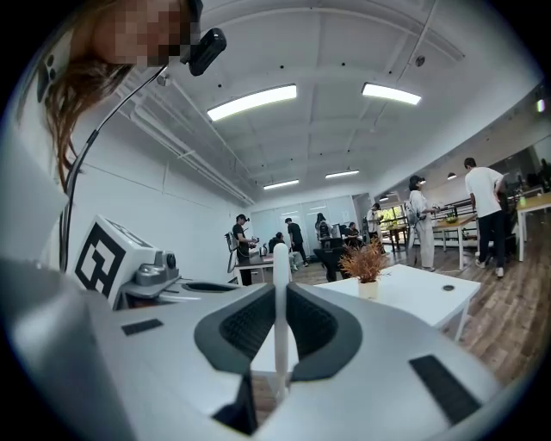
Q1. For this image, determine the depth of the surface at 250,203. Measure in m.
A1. 5.2 meters

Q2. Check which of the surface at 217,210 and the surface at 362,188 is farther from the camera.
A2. The surface at 362,188

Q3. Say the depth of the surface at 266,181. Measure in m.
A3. 5.2 meters

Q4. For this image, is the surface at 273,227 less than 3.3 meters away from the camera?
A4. No

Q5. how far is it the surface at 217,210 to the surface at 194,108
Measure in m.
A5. 2.5 meters

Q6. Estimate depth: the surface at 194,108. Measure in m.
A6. 1.7 meters

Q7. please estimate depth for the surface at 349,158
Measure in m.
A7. 4.2 meters

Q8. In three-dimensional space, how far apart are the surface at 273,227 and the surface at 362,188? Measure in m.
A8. 4.0 meters

